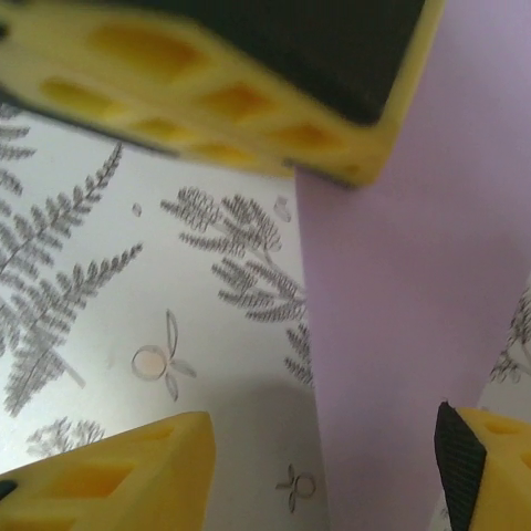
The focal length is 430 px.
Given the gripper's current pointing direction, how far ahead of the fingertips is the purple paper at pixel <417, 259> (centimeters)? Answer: Close to 5.0 cm.
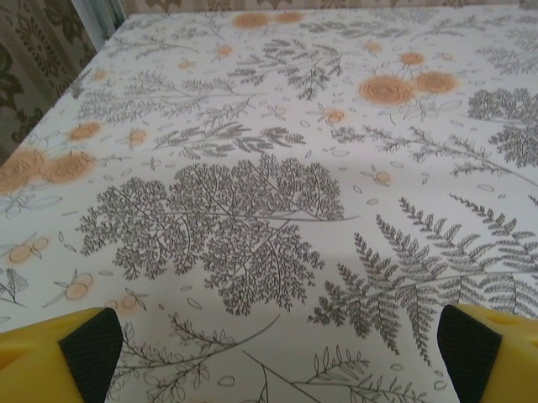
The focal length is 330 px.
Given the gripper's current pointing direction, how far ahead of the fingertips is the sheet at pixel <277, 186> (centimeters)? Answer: Close to 11.8 cm.
